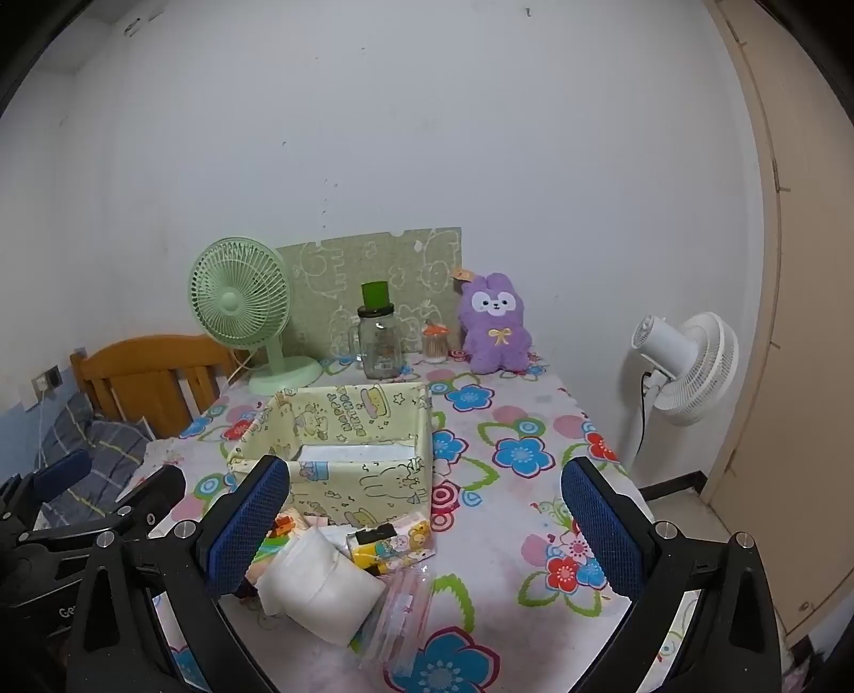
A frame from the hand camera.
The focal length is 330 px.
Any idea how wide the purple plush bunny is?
11.8 cm
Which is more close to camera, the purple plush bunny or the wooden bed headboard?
the purple plush bunny
